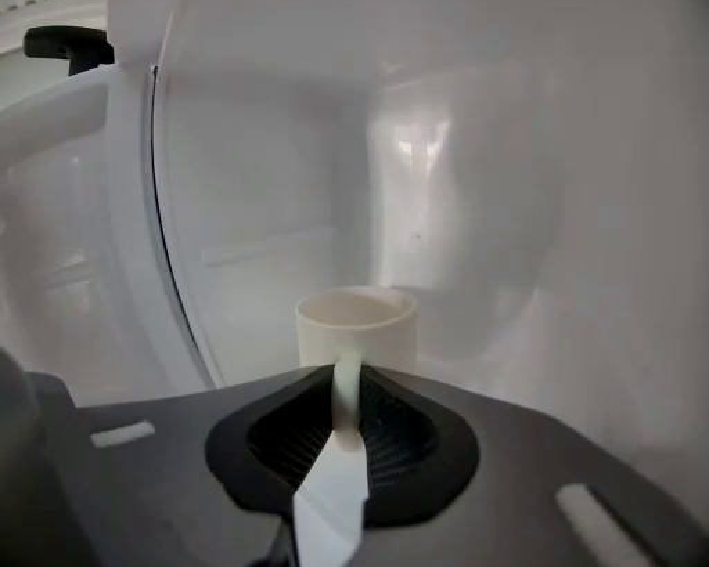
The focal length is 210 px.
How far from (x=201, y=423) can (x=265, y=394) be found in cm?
2.7

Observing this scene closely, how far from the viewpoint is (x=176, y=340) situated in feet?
0.574

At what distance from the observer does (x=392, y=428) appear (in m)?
0.077

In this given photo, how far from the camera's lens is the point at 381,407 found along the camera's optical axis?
3.36 inches

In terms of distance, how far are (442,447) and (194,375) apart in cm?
25.5

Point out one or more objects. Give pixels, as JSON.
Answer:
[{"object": "upright cup", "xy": [355, 328]}]

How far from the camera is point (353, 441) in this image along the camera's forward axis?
0.332ft

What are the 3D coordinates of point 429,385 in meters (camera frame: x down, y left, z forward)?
(0.046, -0.034, 0.088)

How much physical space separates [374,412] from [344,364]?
2.8 centimetres

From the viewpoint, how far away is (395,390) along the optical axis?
0.271 ft

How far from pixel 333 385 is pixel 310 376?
13mm

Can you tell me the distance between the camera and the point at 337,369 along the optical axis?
0.340 ft

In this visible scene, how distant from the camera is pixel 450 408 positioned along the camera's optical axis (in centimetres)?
6.8

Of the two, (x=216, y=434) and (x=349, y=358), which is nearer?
(x=216, y=434)

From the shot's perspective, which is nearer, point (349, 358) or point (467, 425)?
point (467, 425)

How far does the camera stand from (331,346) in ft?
0.366

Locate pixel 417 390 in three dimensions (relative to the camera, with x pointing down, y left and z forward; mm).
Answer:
(46, -27, 83)
